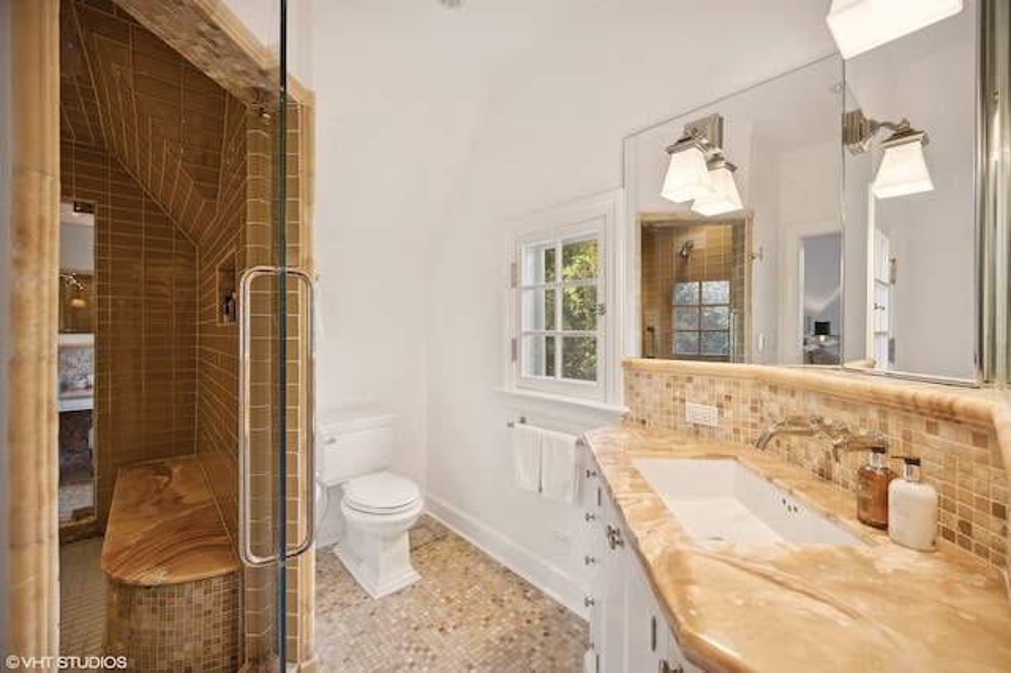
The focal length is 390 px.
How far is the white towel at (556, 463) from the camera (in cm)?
192.1
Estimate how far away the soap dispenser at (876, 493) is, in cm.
80.5
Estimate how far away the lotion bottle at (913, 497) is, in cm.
71.8
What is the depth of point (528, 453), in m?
2.05
